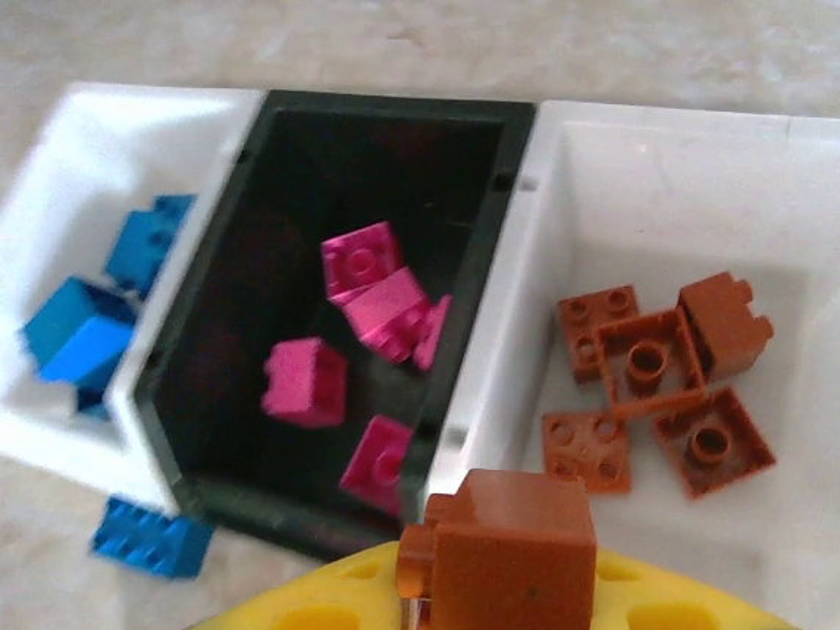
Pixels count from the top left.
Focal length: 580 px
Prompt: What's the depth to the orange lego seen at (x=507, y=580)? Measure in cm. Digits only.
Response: 6.0

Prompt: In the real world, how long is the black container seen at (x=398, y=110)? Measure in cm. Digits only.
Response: 18.0

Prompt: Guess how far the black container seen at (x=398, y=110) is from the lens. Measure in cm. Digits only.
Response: 22.2

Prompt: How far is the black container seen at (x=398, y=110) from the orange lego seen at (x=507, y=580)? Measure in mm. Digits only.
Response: 203

